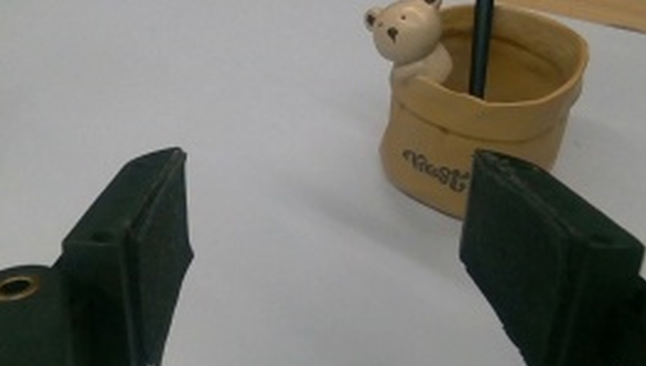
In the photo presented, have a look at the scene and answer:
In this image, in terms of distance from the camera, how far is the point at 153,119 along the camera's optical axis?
1.143 feet

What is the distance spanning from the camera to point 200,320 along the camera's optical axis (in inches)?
9.69

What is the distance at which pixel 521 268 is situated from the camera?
0.09 metres

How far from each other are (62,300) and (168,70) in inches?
13.52

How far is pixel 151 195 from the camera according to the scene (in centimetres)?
8.2

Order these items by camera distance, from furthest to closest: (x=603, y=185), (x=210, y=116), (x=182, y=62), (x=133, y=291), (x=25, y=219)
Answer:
1. (x=182, y=62)
2. (x=210, y=116)
3. (x=25, y=219)
4. (x=603, y=185)
5. (x=133, y=291)

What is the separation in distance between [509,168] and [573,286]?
2.7 centimetres

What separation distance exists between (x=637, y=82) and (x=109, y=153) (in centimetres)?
32.0

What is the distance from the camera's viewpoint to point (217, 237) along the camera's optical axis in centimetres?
27.8

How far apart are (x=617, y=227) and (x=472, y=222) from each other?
2.9 centimetres

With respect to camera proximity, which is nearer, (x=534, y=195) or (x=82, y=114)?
(x=534, y=195)

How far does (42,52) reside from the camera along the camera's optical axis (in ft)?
1.38

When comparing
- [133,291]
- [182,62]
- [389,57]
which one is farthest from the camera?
[182,62]

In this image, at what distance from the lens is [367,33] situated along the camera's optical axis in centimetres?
38.5

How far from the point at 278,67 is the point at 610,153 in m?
0.21

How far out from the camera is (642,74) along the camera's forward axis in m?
0.32

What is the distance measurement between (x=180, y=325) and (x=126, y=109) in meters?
0.18

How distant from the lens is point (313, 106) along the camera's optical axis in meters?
0.34

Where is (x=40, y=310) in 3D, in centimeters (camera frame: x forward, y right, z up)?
(6.2, -3.4, -1.5)

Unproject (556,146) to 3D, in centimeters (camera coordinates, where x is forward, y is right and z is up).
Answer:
(23.7, 10.0, 1.6)

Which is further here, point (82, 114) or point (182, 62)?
point (182, 62)

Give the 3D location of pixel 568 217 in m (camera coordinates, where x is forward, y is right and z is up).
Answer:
(0.080, 0.035, -0.005)
